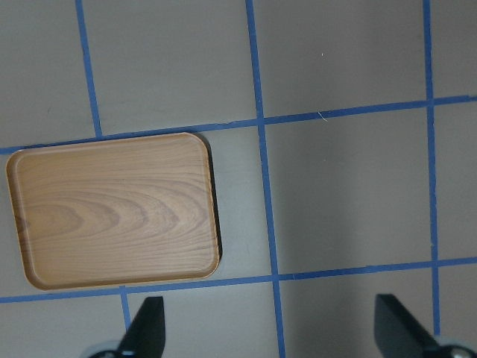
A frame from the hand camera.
> What's the end-to-end length of the tray? I need it in centimeters. Just the number.
31.8
> Planning a pinch grasp on the tray: how wide is it? I need it in centimeters. Just the number.
22.5
> Estimate how far from the lens the tray is. I need it in centimeters. Just the number.
53.2
